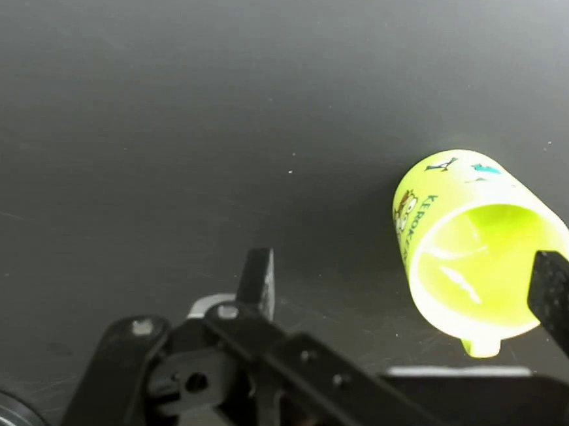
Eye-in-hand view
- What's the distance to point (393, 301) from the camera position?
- 14.6 in.
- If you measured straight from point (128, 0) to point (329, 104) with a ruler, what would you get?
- 5.5 in.
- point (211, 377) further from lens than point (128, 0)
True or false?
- False.
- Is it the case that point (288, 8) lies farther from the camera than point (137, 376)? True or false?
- True.
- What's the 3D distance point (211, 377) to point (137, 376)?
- 1.0 in.
